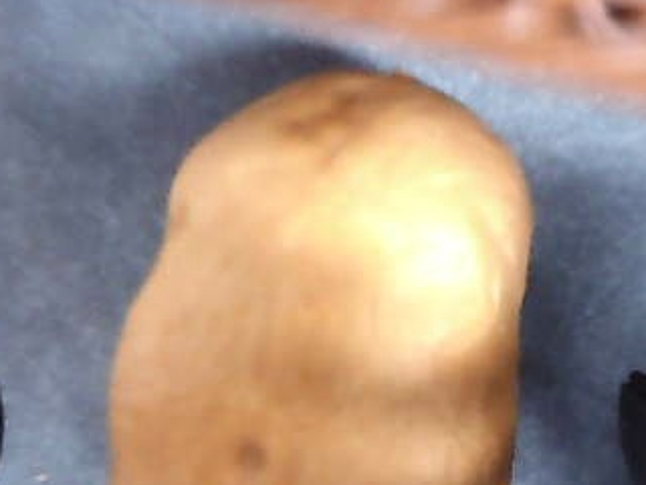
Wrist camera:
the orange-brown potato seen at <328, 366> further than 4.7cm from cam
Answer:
yes
